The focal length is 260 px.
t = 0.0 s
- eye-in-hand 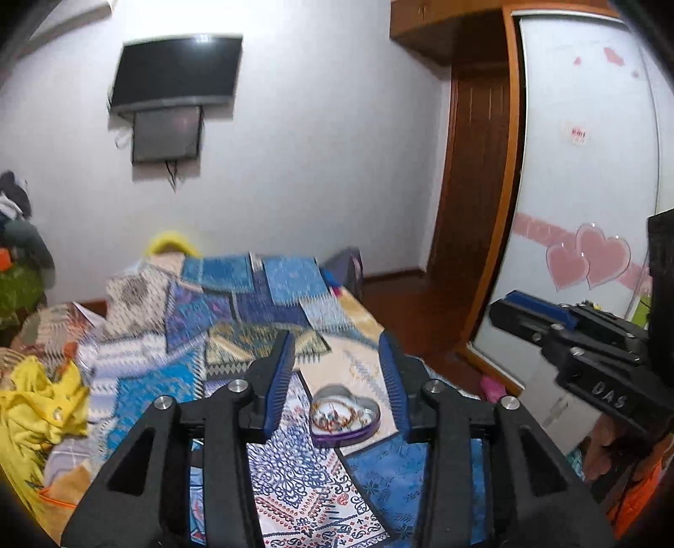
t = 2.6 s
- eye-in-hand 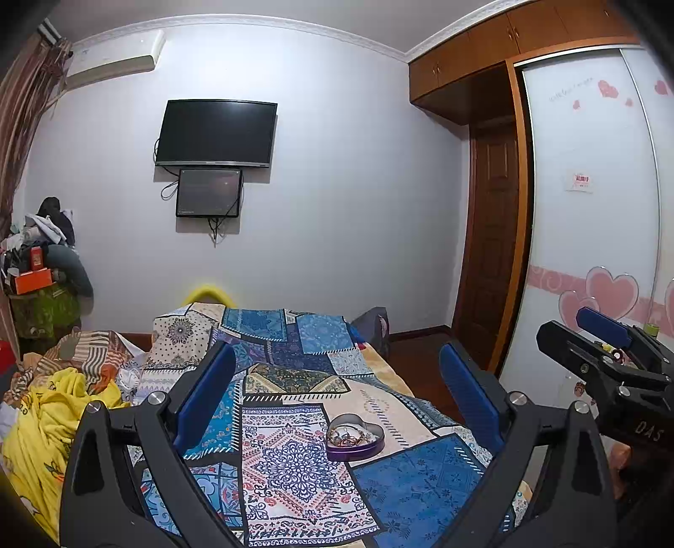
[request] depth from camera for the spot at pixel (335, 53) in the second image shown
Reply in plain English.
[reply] The depth of the spot at pixel (335, 53) in the second image shown is 146 centimeters.
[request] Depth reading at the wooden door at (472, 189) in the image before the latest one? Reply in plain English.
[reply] From the lens, the wooden door at (472, 189) in the image before the latest one is about 178 centimeters away.
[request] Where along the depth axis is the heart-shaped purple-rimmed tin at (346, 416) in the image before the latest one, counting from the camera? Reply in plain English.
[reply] Looking through the camera, the heart-shaped purple-rimmed tin at (346, 416) in the image before the latest one is about 32 centimeters away.
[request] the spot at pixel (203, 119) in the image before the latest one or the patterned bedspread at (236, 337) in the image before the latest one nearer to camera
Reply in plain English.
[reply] Of the spot at pixel (203, 119) in the image before the latest one and the patterned bedspread at (236, 337) in the image before the latest one, the lower depth value goes to the patterned bedspread at (236, 337) in the image before the latest one.
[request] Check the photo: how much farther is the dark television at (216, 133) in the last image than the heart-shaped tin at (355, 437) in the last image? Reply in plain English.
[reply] The difference in camera distance, the dark television at (216, 133) in the last image minus the heart-shaped tin at (355, 437) in the last image, is 89 centimeters.
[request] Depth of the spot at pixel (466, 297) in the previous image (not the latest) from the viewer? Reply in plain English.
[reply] The spot at pixel (466, 297) in the previous image (not the latest) appears at a camera distance of 195 centimeters.
